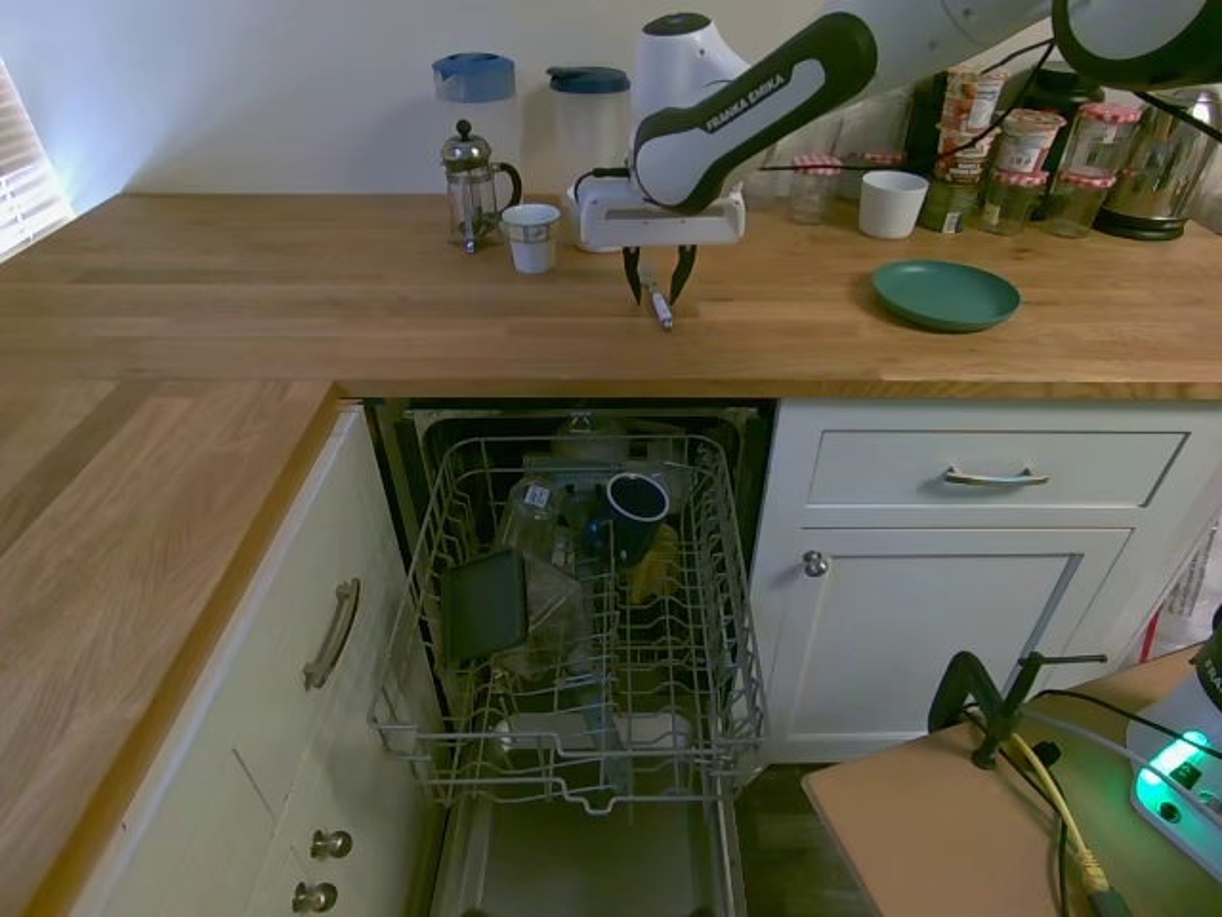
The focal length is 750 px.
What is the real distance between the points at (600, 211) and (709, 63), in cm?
20.9
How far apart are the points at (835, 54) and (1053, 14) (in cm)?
14.4
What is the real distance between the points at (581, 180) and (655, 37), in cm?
18.2
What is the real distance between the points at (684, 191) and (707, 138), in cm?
5.4
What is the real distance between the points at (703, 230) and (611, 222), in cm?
11.2
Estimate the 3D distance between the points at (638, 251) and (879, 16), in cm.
42.4
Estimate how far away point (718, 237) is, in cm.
92.1
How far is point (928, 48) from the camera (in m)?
0.558
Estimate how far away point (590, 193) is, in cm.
87.1
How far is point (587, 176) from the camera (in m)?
0.867
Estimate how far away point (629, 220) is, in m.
0.897
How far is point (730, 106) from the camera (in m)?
0.635
